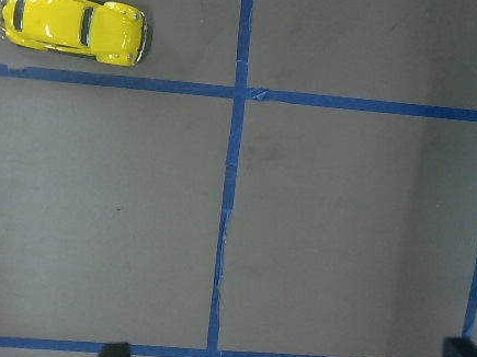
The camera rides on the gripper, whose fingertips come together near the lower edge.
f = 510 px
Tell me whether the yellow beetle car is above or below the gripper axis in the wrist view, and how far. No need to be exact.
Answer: In the gripper frame, the yellow beetle car's up/down displacement from the approach line is 0.15 metres up.
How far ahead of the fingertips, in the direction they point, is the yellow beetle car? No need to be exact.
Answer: The approach-axis offset between the TCP and the yellow beetle car is 0.23 metres.
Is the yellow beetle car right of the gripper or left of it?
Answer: Relative to the end effector, the yellow beetle car falls on the left.
